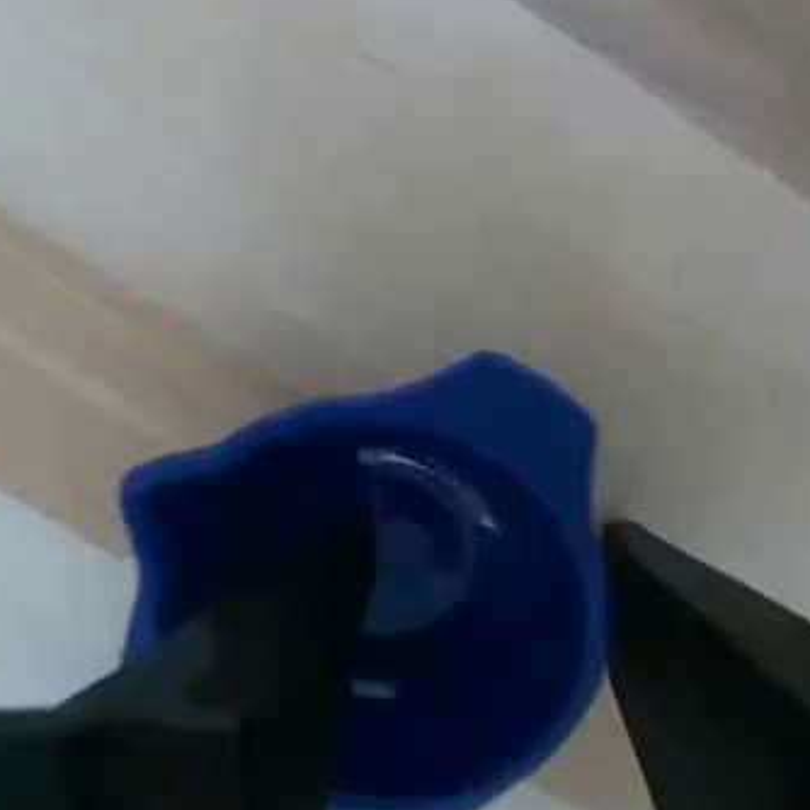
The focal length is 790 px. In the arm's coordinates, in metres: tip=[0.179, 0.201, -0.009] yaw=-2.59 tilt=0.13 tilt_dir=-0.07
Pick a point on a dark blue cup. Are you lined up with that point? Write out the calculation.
Dark blue cup: pixel (445, 585)
Where the gripper would land: (481, 554)
Offset right in the image ≈ -0.005 m
Offset up in the image ≈ -0.004 m
Image right, in the arm's axes = (cos(yaw), sin(yaw)) = (cos(-2.59), sin(-2.59)) = (-0.852, -0.524)
Image up, in the arm's axes = (-sin(yaw), cos(yaw)) = (0.524, -0.852)
Move = offset right · image right + offset up · image up = -0.005 · (-0.852, -0.524) + (-0.004) · (0.524, -0.852) = (0.002, 0.006) m
Goal = tip + move = (0.179, 0.201) + (0.002, 0.006) = (0.181, 0.207) m
Distance to move = √(0.002² + 0.006²) = 0.006 m
Lined up (within 0.02 m)? 0.006 < 0.02, so yes
